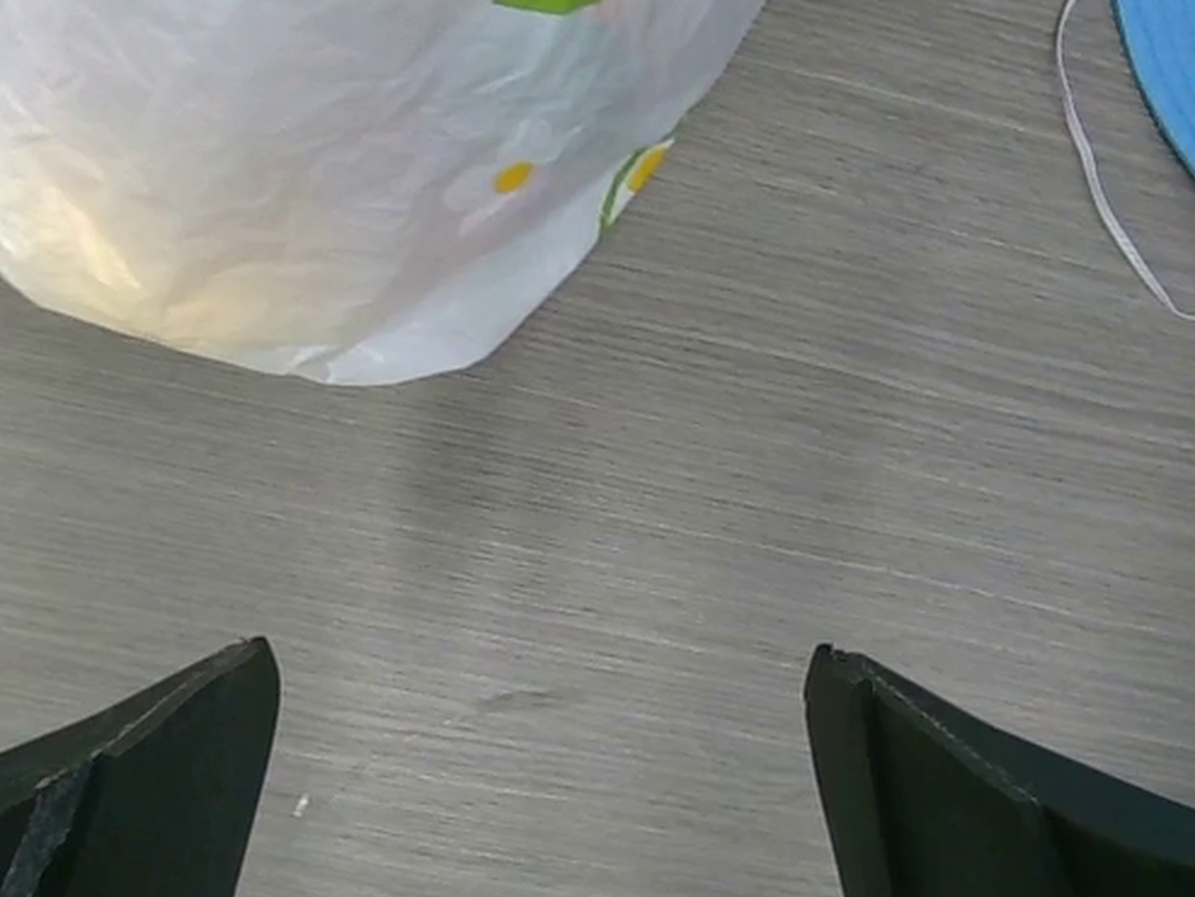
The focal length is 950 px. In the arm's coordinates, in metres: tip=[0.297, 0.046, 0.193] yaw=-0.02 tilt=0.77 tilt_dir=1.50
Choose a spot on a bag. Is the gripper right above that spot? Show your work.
Bag: at (328, 178)
Going straight down, the gripper lands at: (524, 552)
Gap right in the picture ≈ -0.048 m
Gap up in the picture ≈ 0.097 m
Picture right, in the arm's axes = (cos(yaw), sin(yaw)) = (cos(-0.02), sin(-0.02)) = (1.000, -0.020)
Picture up, in the arm's axes = (-sin(yaw), cos(yaw)) = (0.020, 1.000)
Move = gap right * picture right + gap up * picture up = -0.048 * (1.000, -0.020) + 0.097 * (0.020, 1.000) = (-0.046, 0.098) m
Goal = tip + move = (0.297, 0.046) + (-0.046, 0.098) = (0.251, 0.144) m
Distance to move = sqrt((-0.046)^2 + 0.098^2) = 0.108 m
Lined up (within 0.02 m)? 0.108 >= 0.02, so no
